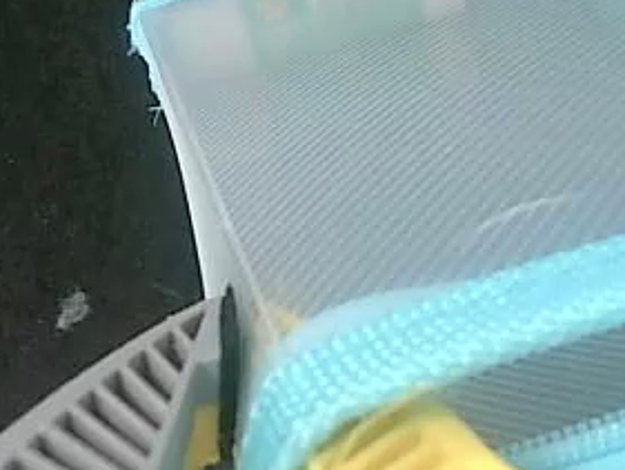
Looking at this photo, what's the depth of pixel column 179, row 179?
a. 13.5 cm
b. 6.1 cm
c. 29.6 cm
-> c.
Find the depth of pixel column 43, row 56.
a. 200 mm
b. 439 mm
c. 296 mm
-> c.
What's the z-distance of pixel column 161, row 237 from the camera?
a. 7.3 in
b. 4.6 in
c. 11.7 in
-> c.
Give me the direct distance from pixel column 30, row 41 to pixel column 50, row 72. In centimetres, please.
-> 1.1 cm
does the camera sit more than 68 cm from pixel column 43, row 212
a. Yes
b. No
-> b.
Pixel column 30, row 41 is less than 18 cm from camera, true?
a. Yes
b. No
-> b.
